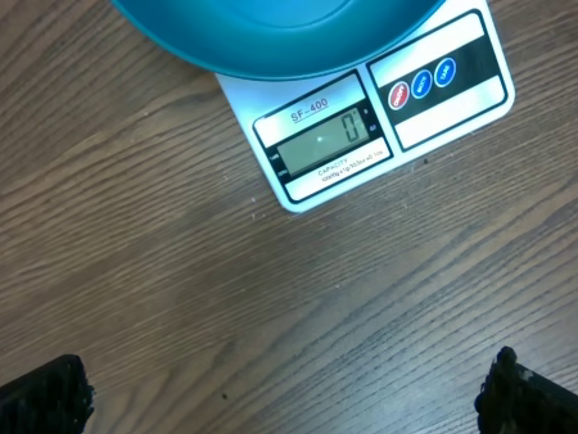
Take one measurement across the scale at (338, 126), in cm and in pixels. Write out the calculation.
Physical size: about 15.3 cm
Opposite edges: (252, 146), (504, 63)
Apparent size = sqrt((504 - 252)^2 + (146 - 63)^2) = 265 px
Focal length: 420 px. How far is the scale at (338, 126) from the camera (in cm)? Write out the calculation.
Distance from the camera = focal length * physical size / apparent size = 420 * 15.3 / 265 = 24.2 cm
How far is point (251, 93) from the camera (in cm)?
24.1
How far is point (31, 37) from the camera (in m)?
0.262
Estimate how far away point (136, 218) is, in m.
0.279
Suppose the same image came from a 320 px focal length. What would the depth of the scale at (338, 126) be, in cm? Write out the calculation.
Distance from the camera = focal length * physical size / apparent size = 320 * 15.3 / 265 = 18.5 cm
